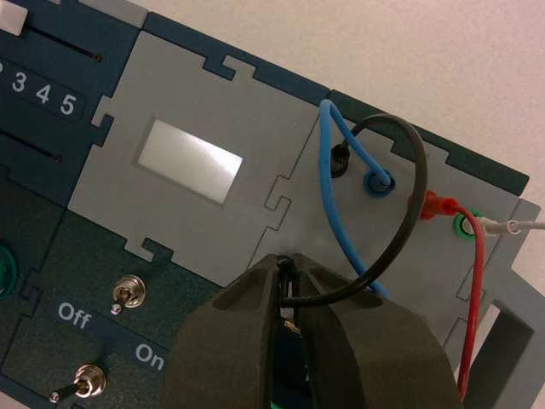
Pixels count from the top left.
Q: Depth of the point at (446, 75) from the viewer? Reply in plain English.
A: I'd estimate 25.0cm.
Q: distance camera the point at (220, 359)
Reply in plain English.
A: Close to 6.9cm.
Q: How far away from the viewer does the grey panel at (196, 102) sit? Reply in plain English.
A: That's 17.8cm.
